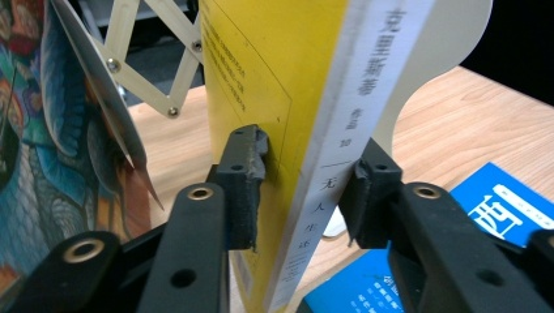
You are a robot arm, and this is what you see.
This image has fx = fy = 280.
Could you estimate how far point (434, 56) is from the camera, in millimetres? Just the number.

173

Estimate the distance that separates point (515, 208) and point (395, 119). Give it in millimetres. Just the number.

96

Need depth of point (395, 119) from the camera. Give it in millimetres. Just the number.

216

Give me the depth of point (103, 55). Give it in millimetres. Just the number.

192

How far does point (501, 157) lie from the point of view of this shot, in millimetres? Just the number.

276

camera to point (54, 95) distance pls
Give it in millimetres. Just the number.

119

